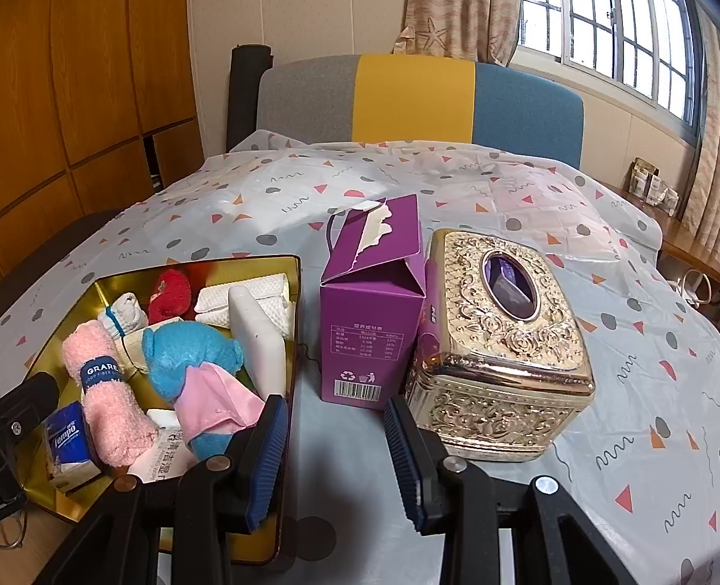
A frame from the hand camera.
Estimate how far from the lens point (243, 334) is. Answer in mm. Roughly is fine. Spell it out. two hundred twenty-five millimetres
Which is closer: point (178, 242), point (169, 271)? point (169, 271)
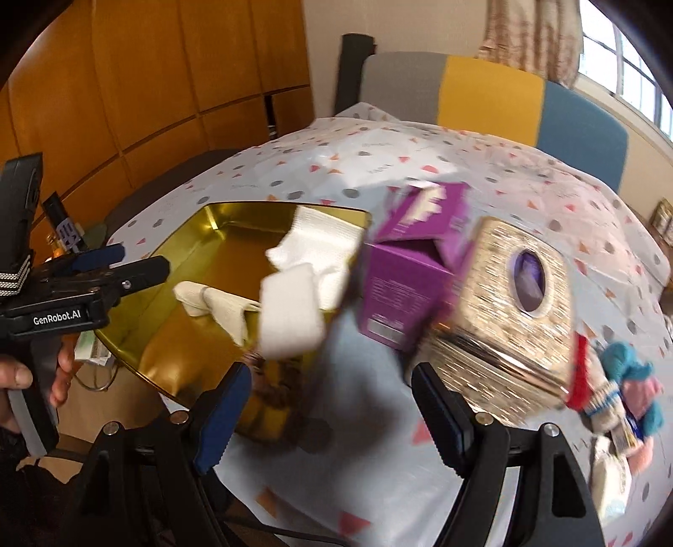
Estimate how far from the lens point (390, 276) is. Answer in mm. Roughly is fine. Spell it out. one hundred eighty-one millimetres
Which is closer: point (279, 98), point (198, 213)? point (198, 213)
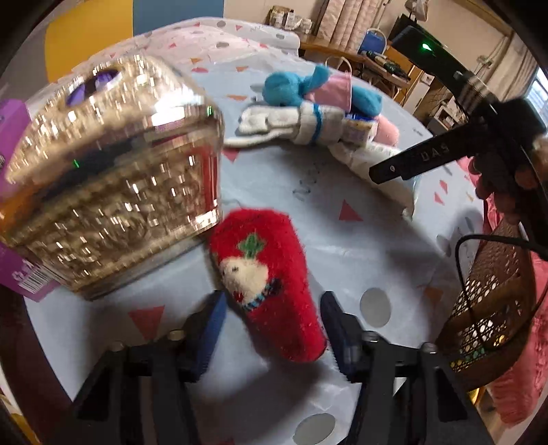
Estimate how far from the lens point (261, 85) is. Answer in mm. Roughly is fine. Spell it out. two hundred eighty-eight millimetres
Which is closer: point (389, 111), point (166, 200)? point (166, 200)
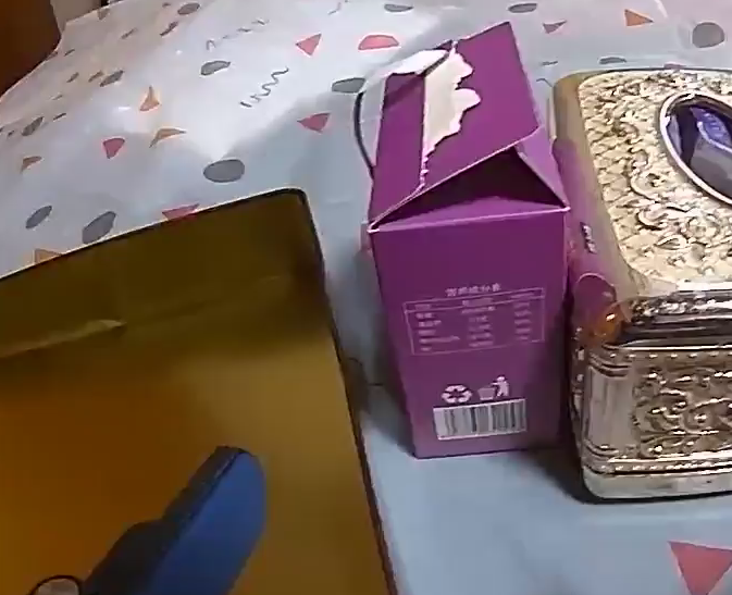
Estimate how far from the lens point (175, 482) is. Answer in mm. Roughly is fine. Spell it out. two hundred eighty-one millimetres
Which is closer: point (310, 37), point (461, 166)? point (461, 166)
